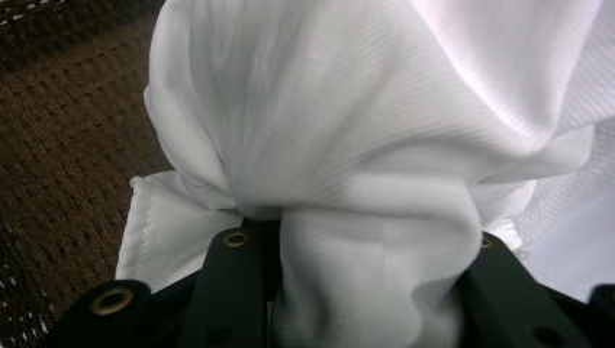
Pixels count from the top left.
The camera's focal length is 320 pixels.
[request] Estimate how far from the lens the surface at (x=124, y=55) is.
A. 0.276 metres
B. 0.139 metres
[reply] A
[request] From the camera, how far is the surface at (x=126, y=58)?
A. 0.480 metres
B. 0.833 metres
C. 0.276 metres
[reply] C
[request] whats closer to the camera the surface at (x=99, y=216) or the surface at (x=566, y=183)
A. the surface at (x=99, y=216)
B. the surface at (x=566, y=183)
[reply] A
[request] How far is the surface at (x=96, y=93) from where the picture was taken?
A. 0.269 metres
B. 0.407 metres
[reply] A
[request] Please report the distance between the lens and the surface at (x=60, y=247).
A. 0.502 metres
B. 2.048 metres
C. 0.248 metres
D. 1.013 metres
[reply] C
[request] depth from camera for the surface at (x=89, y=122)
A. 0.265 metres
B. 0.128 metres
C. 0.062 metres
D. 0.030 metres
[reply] A
